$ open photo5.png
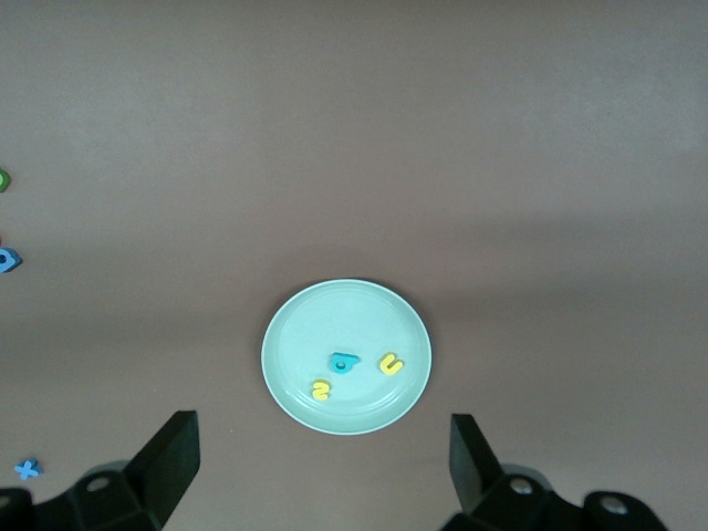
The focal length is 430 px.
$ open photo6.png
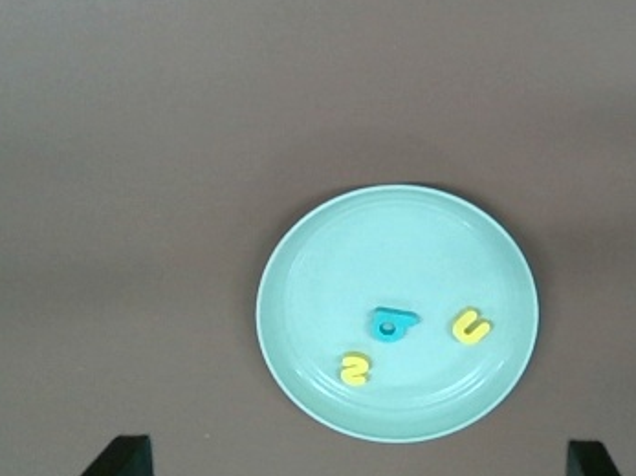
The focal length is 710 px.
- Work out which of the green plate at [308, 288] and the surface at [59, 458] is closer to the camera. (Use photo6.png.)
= green plate at [308, 288]
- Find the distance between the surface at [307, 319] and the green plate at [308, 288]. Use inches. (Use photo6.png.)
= 1.0
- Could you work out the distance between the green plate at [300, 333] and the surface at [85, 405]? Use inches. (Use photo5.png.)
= 11.6
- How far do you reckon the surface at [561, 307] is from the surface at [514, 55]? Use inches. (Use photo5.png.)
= 11.4
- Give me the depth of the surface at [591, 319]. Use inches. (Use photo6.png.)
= 20.0
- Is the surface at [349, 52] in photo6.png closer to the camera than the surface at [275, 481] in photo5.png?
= Yes.
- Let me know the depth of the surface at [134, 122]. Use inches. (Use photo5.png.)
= 17.9
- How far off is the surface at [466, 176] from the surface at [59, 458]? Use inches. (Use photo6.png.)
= 15.4
